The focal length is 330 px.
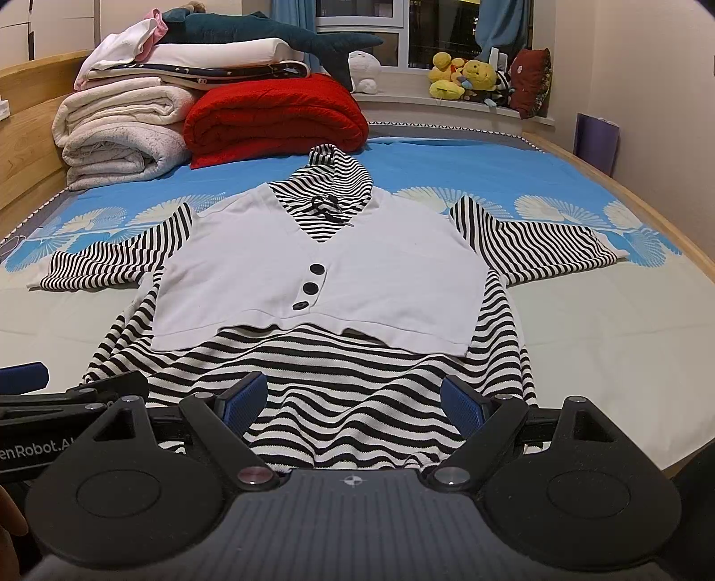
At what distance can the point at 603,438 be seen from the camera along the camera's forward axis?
6.5 centimetres

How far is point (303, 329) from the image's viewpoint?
14.18 inches

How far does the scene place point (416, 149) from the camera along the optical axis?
1.019m

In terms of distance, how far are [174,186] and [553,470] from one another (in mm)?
1019

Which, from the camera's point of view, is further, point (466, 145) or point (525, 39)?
point (525, 39)

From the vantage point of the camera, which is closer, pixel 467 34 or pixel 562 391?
pixel 562 391

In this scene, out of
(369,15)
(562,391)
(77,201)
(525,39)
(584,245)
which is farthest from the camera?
(369,15)

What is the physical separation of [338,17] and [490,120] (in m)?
1.311

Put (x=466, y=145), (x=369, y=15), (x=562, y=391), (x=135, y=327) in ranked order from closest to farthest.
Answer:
1. (x=562, y=391)
2. (x=135, y=327)
3. (x=466, y=145)
4. (x=369, y=15)

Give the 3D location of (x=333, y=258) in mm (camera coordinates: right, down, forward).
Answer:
(-33, -62, 494)

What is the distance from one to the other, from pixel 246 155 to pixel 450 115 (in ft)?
3.102

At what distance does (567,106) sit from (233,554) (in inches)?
72.22

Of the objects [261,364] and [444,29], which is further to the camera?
[444,29]

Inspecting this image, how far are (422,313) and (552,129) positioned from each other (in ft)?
5.048

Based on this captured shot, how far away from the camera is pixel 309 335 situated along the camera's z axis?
13.92 inches

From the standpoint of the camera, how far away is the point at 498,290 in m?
0.395

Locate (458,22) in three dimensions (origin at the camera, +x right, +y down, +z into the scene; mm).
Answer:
(701, -1895, 1609)

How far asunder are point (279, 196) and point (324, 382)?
0.460 m

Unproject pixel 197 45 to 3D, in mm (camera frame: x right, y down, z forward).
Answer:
(-544, -876, 803)

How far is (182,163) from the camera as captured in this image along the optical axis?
98.1 centimetres

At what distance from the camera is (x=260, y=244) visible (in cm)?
52.8

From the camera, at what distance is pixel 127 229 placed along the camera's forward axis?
626 millimetres

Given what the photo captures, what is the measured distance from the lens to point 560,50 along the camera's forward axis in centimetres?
102.1
